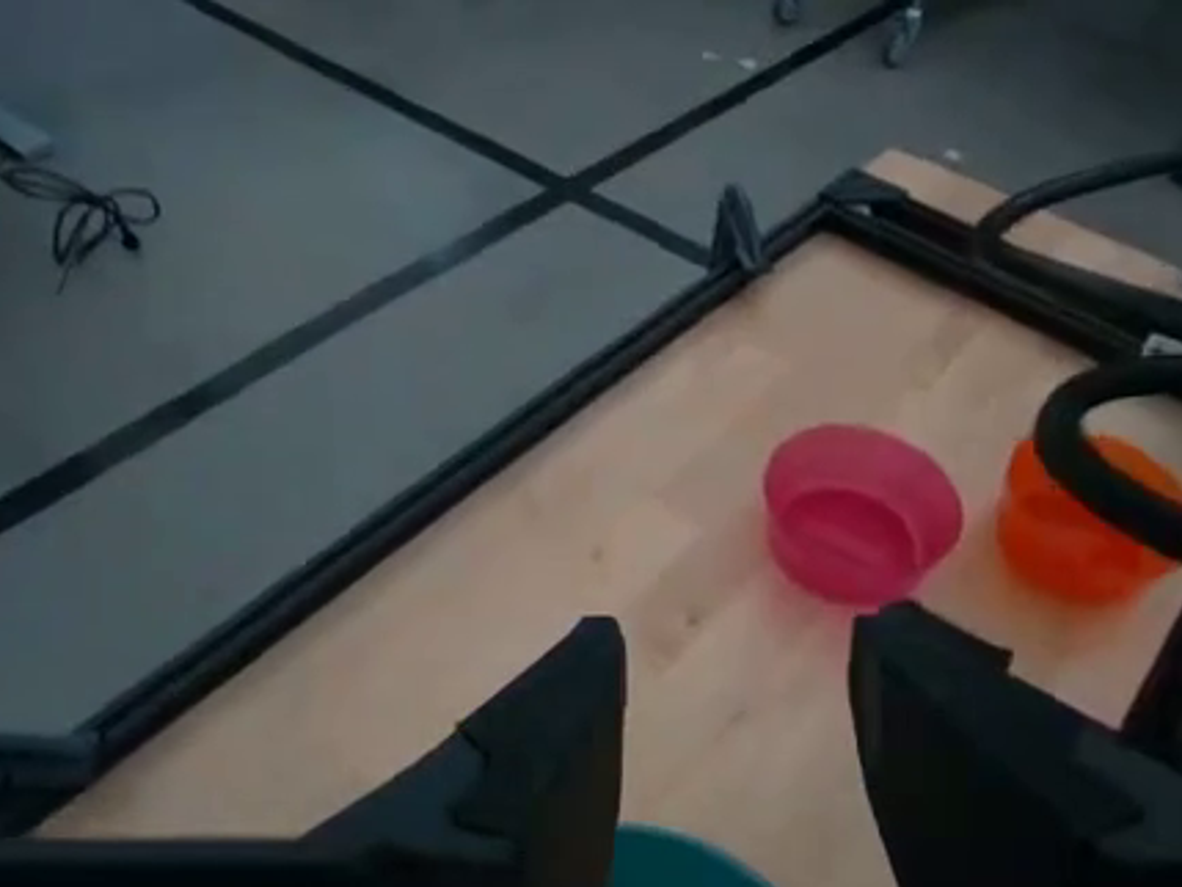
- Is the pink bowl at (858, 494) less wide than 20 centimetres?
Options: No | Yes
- Yes
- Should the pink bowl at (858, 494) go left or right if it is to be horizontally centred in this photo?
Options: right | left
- left
